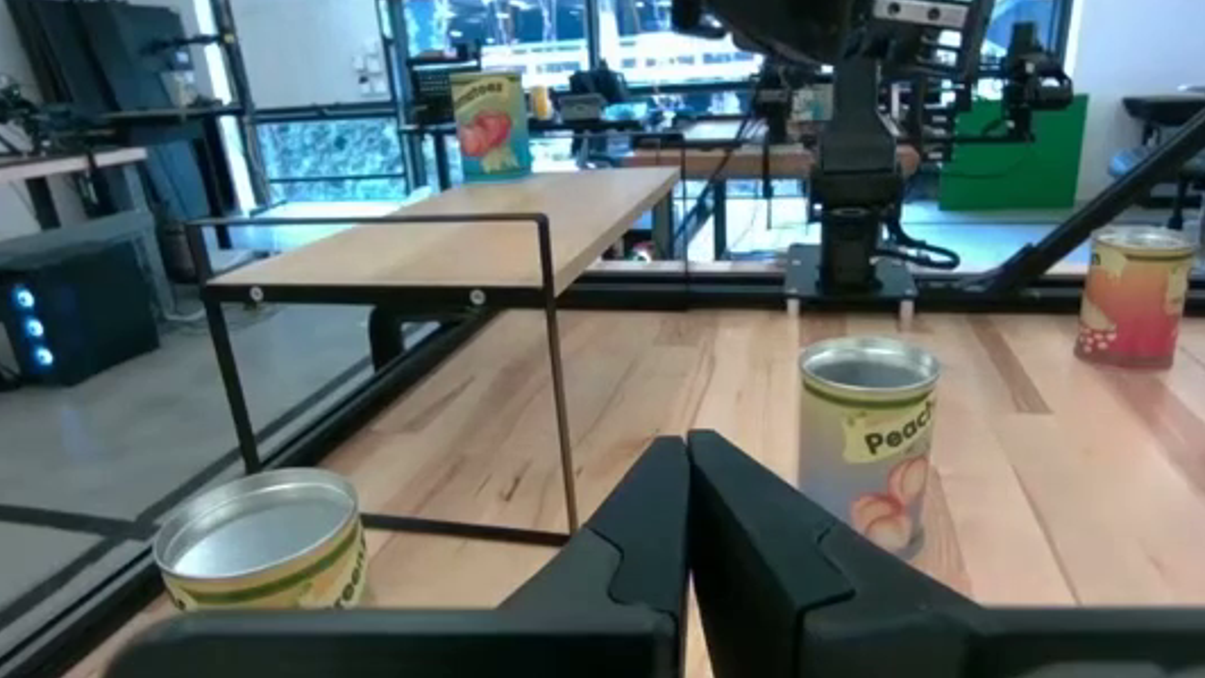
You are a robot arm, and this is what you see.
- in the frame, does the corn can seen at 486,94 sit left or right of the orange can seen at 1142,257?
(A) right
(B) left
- (B) left
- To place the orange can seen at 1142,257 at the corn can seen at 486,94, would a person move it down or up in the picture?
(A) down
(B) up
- (B) up
